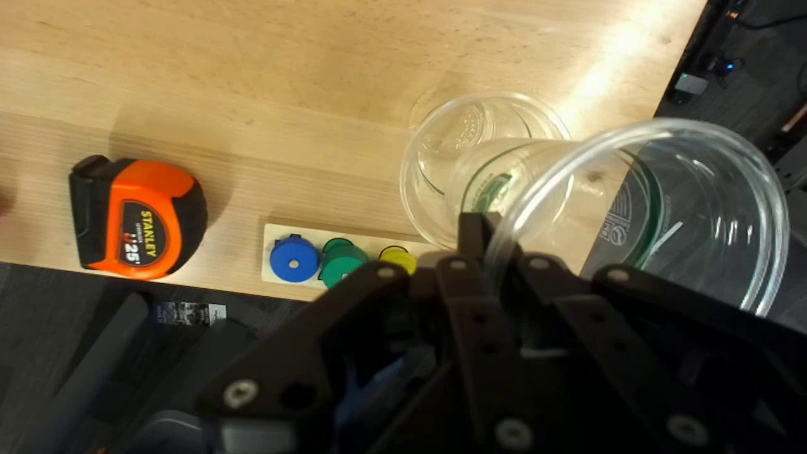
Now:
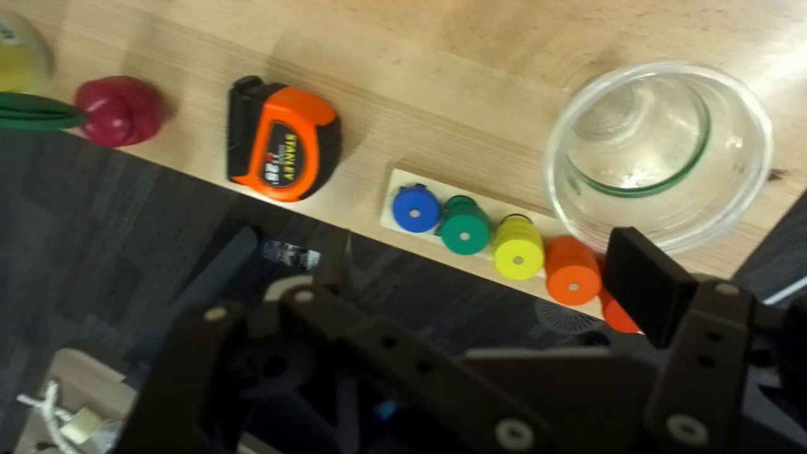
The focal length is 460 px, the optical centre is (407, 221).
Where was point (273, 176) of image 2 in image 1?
[135, 256]
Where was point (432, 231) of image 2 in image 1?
[315, 277]
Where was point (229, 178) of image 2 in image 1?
[85, 266]
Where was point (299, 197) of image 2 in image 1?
[167, 272]
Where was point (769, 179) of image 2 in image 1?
[591, 179]
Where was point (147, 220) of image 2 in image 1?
[9, 309]
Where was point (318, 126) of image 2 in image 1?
[173, 198]
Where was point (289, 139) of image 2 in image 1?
[144, 216]
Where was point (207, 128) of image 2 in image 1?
[52, 214]
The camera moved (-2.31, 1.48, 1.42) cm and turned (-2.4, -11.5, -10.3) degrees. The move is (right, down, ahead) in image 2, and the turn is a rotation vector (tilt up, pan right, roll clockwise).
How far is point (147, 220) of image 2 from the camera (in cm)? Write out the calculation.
In image 1: (9, 309)
Lens distortion: small
Without the rotation = (9, 309) rotated by (2.4, 11.5, 10.3) degrees = (143, 224)
Parallax in x = 143 - 147 = -4 px, too small to triangulate
Estimated depth ~ 166.6 cm
